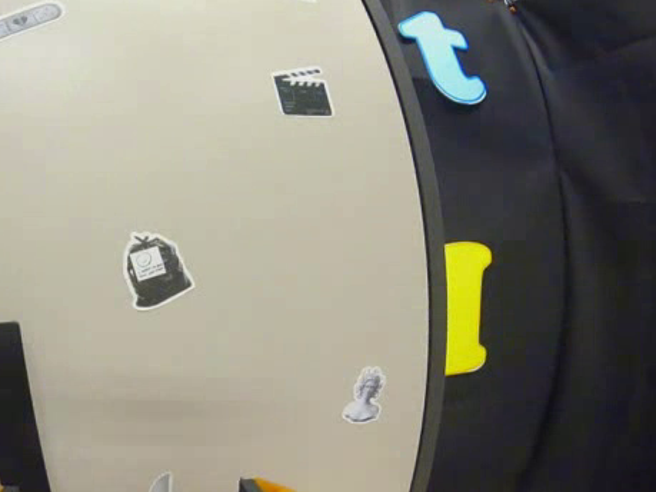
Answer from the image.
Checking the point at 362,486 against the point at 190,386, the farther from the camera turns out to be the point at 362,486.
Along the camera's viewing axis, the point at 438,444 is ninety-four centimetres out.
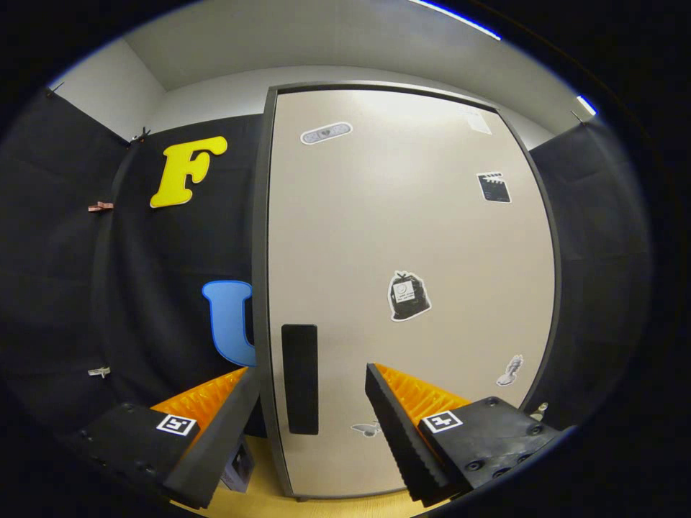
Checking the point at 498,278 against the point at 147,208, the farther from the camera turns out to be the point at 147,208.
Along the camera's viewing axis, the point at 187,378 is fifty-four centimetres out.
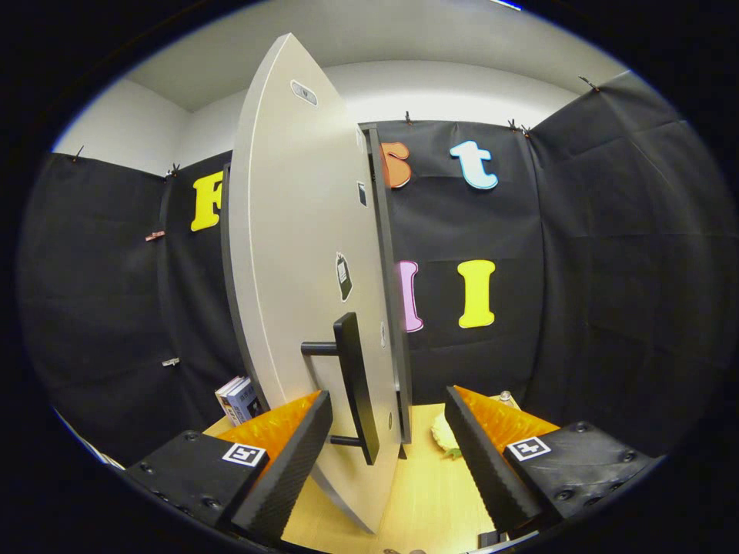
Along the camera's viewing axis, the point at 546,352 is eighty-seven centimetres out.
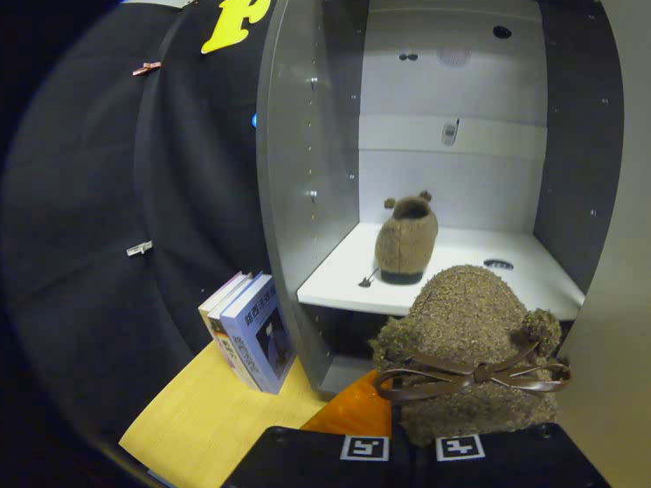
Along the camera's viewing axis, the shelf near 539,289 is twenty-seven centimetres out.
